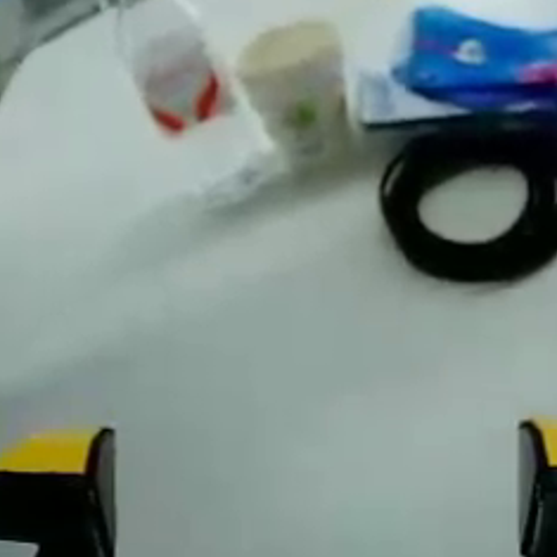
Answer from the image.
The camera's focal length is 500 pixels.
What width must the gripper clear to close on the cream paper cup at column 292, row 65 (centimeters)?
6.0
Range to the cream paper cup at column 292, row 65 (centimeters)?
28.3
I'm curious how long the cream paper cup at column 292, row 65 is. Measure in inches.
3.8
